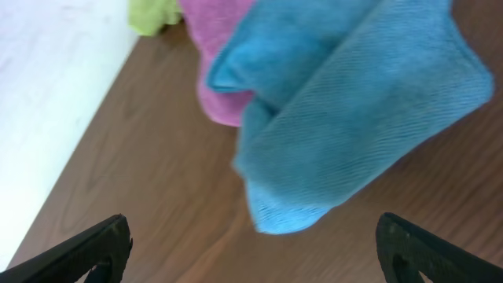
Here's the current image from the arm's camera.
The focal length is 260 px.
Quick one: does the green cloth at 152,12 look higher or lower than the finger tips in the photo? higher
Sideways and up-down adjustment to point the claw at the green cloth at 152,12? 12.8 cm left and 8.5 cm up
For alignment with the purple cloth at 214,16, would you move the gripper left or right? left
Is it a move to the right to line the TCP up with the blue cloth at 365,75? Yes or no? yes
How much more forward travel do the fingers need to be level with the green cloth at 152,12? ~29.7 cm
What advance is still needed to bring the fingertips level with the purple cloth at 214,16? ~19.4 cm
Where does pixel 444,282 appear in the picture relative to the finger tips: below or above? below
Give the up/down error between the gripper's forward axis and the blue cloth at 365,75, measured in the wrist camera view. 4.3 cm up
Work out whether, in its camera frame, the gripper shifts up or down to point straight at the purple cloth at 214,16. up
